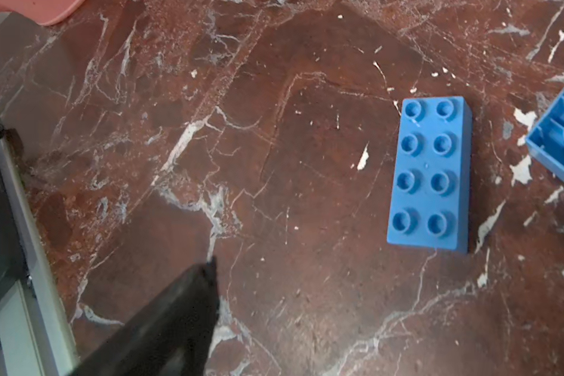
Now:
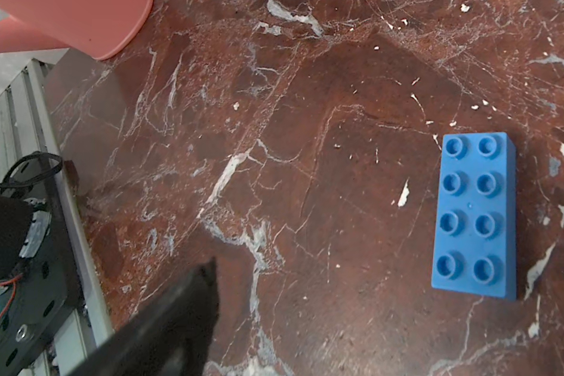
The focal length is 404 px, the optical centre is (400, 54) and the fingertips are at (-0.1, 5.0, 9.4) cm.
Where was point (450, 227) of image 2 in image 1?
[406, 185]
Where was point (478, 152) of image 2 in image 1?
[435, 115]
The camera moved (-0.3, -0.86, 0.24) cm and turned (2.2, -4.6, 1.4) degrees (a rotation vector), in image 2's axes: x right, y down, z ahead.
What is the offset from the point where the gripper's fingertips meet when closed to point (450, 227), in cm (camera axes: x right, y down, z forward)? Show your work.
Same point in image 1: (406, 185)
Lens distortion: small, but non-square pixels can throw off triangulation
Estimated depth ≈ 17.7 cm
Right of the camera ≈ 2.2 cm
Down from the camera ≈ 7.1 cm
Offset = (right, down, depth) − fingertips = (2.2, 7.1, 17.7) − (-0.1, 5.0, 9.4) = (2.3, 2.1, 8.3) cm
Between the fingers? no
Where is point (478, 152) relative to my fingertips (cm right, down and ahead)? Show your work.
Same point in image 1: (435, 115)
Lens distortion: small, but non-square pixels can throw off triangulation
Estimated depth ≈ 18.5 cm
Right of the camera ≈ 3.5 cm
Down from the camera ≈ 4.2 cm
Offset = (right, down, depth) − fingertips = (3.5, 4.2, 18.5) − (-0.1, 5.0, 9.4) = (3.6, -0.8, 9.1) cm
Between the fingers? no
